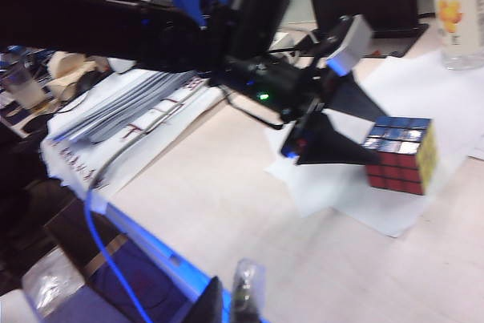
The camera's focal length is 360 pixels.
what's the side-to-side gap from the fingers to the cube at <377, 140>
Right: 12.5 centimetres.

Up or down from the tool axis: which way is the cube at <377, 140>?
Down.

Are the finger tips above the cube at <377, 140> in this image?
No.

